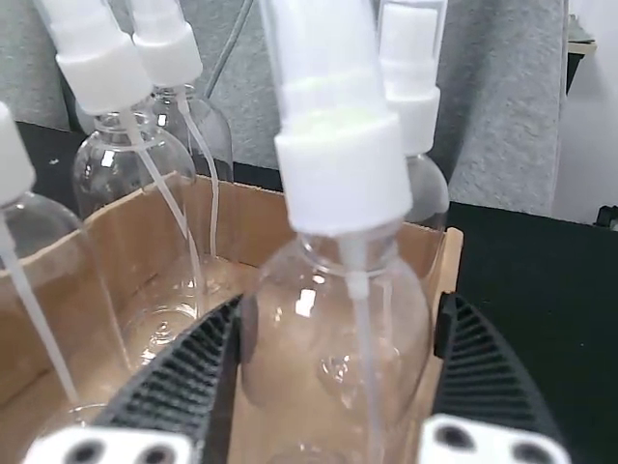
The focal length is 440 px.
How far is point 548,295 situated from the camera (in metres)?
0.23

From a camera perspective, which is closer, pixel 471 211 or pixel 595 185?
pixel 471 211

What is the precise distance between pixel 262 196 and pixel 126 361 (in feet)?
0.30

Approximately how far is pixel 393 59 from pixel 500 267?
0.17 m

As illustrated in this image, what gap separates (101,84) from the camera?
124 millimetres

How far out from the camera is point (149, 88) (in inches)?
5.35

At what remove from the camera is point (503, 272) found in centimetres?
24.0

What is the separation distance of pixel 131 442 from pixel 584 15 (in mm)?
1847

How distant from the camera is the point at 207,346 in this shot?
0.10 metres

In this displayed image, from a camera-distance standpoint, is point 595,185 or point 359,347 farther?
point 595,185

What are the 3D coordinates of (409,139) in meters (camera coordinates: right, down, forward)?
(0.030, -0.024, 0.124)

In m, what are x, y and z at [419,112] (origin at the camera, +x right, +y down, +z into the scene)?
(0.032, -0.031, 0.120)

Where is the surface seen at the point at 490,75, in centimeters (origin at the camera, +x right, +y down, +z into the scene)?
(13.7, -11.1, 32.5)

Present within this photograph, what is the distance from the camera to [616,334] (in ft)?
0.67

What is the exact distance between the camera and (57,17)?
113 mm

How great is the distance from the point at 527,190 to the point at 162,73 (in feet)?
0.91

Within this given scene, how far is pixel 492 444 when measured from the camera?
0.07 meters

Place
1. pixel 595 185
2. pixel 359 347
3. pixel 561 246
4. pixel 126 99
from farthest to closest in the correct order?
pixel 595 185, pixel 561 246, pixel 126 99, pixel 359 347

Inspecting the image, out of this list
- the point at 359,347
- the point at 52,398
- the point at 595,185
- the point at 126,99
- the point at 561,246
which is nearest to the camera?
the point at 359,347

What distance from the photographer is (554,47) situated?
0.30 m

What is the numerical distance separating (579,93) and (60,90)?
5.225 feet

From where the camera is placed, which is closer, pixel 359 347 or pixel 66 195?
pixel 359 347
